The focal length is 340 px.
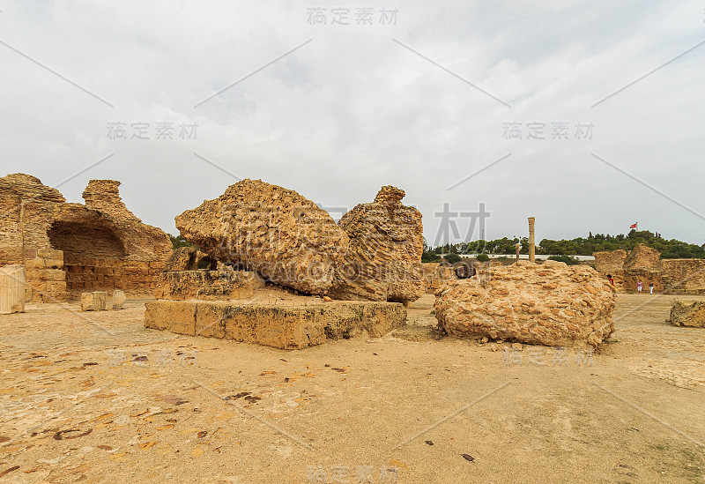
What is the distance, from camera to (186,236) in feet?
21.9

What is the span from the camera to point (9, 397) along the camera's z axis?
7.53 feet

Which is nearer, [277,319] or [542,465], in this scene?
[542,465]

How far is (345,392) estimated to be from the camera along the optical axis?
8.59 ft

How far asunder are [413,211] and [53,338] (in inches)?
315

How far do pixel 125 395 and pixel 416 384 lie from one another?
2.21m

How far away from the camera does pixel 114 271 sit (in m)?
14.4

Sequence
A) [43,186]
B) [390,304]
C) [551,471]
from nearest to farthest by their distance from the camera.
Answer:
1. [551,471]
2. [390,304]
3. [43,186]

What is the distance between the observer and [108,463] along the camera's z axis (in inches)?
61.0

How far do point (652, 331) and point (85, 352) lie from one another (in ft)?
28.0

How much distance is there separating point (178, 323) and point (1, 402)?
2758 millimetres

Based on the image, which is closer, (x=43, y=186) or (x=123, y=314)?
(x=123, y=314)

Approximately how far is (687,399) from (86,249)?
18.6 metres

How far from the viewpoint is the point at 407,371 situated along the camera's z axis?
3.23 meters

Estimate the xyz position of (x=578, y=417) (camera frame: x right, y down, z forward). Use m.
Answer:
(1.45, 1.13, 2.16)

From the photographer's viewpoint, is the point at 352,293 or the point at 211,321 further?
the point at 352,293

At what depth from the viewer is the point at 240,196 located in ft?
20.4

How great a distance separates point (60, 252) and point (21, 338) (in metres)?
8.17

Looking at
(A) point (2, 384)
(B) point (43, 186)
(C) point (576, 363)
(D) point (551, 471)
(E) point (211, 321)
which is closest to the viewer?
(D) point (551, 471)

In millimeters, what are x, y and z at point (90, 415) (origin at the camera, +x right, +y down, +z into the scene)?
(-1592, 1054, 2039)

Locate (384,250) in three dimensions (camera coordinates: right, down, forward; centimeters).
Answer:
(83, 23, 864)

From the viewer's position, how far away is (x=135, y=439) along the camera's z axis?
1782 mm

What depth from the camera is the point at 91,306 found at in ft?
27.5
